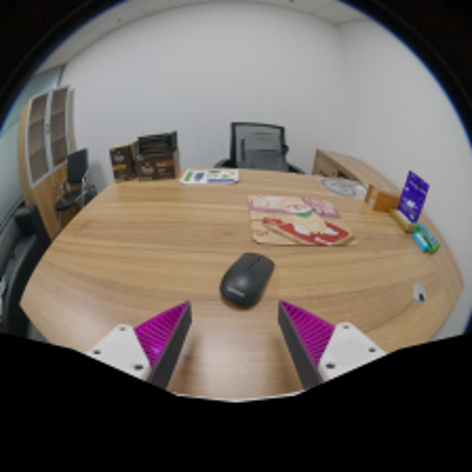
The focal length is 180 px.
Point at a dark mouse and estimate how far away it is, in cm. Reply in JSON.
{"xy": [243, 283], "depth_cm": 24.6}
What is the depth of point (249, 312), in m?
0.24
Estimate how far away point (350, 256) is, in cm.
33.8
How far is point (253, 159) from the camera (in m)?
1.16
